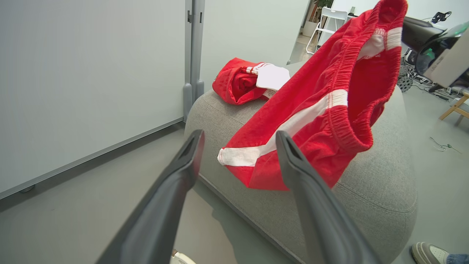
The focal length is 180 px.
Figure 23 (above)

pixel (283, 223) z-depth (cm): 37.1
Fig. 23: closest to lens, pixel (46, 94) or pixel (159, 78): pixel (46, 94)
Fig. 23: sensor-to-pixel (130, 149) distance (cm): 70.4
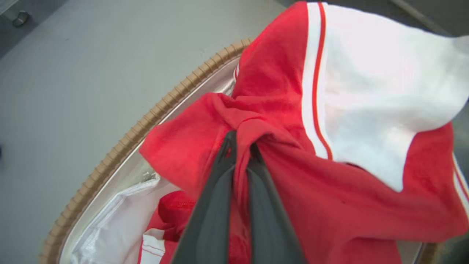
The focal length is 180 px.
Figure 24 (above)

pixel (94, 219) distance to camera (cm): 14.1
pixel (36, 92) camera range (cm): 30.2
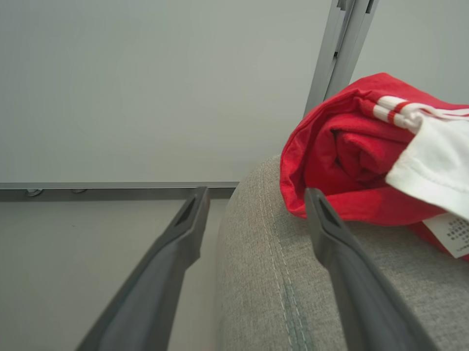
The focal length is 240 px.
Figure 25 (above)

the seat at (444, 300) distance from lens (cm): 12.0
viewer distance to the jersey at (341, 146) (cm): 13.9
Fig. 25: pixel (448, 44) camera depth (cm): 43.3
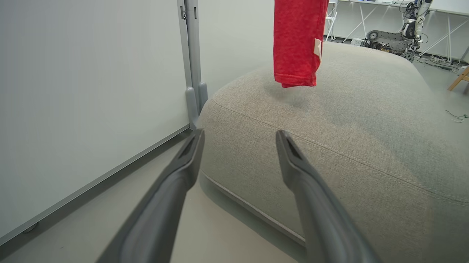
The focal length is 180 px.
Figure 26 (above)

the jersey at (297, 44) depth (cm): 29.5
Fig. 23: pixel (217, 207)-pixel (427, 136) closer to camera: pixel (217, 207)
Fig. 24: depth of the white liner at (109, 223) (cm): 15.2
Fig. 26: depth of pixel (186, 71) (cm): 64.9
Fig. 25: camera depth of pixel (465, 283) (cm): 12.4
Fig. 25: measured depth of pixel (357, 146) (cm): 13.3
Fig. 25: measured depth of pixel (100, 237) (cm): 55.0
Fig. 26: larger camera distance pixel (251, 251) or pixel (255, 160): pixel (251, 251)
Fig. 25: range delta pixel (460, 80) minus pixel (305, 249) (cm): 31.6
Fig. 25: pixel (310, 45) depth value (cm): 42.9
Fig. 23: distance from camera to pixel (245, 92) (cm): 42.4
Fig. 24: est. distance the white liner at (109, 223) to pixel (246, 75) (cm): 17.3
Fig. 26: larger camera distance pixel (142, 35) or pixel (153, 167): pixel (153, 167)
